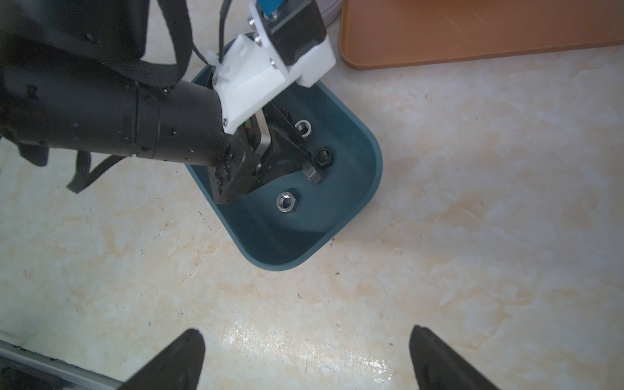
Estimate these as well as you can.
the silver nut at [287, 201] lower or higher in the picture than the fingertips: higher
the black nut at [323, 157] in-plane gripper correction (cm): right 1.7 / up 2.0
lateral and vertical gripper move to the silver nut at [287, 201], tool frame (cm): left 2.8 / down 2.8
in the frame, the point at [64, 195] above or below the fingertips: above
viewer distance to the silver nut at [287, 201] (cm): 27.6
